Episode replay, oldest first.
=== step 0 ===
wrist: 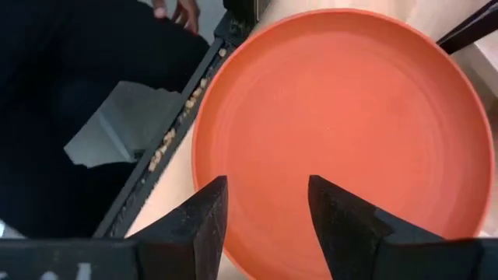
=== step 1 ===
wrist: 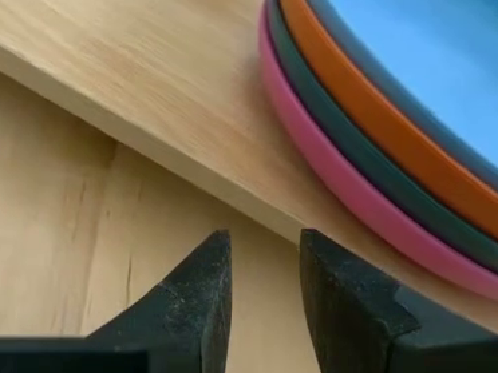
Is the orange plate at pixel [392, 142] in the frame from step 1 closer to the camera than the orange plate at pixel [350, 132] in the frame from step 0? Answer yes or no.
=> yes
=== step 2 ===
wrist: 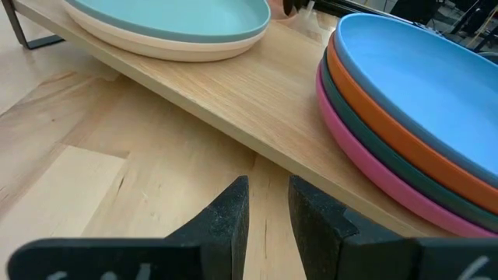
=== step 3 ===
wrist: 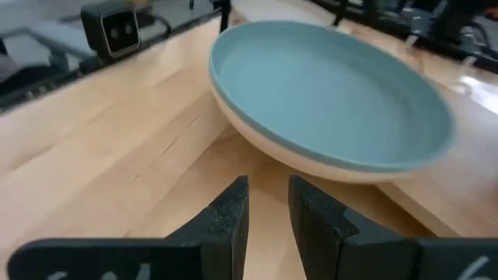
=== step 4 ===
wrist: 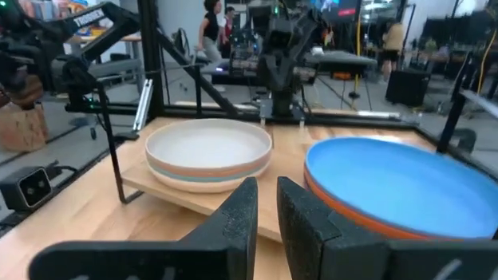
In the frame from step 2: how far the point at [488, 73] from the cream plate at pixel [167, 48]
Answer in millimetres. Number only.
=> 273
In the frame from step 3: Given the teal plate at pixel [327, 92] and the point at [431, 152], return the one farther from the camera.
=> teal plate at pixel [327, 92]
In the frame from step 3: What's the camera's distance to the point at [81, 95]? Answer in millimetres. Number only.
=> 232
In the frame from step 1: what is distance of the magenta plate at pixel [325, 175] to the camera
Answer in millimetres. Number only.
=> 146
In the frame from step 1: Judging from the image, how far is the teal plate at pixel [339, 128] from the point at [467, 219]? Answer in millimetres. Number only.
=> 45
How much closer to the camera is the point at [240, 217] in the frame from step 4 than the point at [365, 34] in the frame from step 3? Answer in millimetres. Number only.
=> 409
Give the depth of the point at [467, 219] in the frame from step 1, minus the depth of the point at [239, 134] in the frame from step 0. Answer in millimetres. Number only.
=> -48
